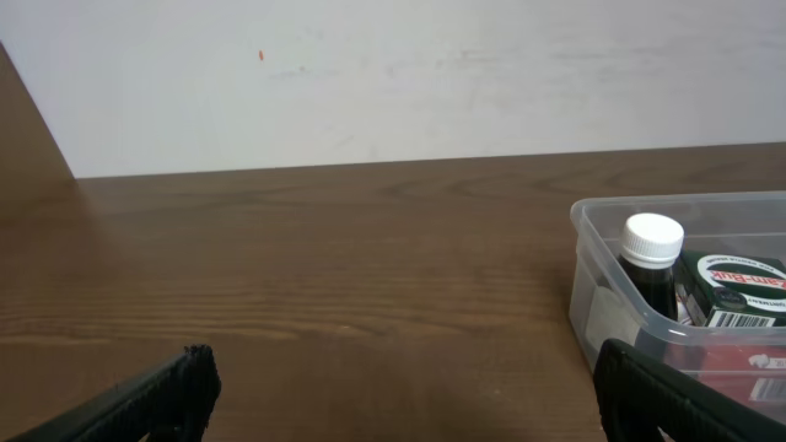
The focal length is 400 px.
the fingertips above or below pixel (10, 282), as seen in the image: Below.
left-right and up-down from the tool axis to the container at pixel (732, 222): 25 cm right and 6 cm down.
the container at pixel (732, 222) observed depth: 29 cm.
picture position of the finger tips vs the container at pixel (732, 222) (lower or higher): Lower.
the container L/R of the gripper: Right.
